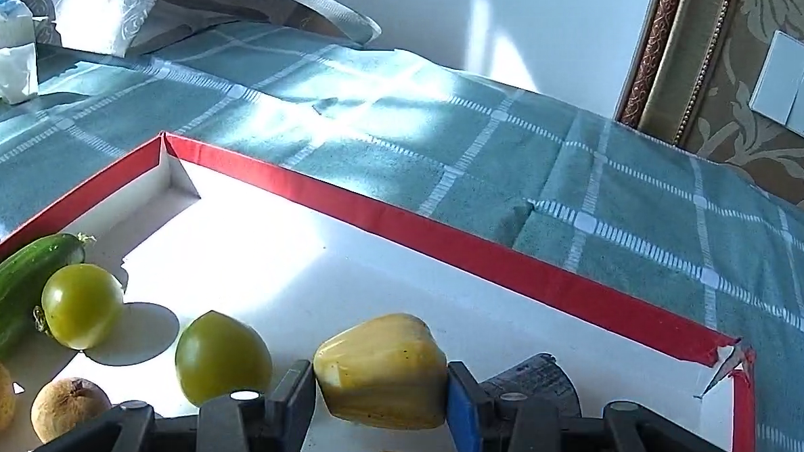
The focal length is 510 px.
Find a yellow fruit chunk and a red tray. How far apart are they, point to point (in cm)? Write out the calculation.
Yellow fruit chunk: pixel (382, 369), depth ≈ 12.5 cm
Red tray: pixel (451, 251), depth ≈ 22.3 cm
Gap in the image plane ≈ 4.3 cm
Depth gap = 22.3 - 12.5 = 9.8 cm
Straight-line distance = sqrt(gap in the image plane^2 + depth gap^2) = sqrt(4.3^2 + 9.8^2) = 10.7 cm
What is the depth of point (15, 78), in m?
0.330
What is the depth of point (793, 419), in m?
0.192
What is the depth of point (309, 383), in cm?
11.9
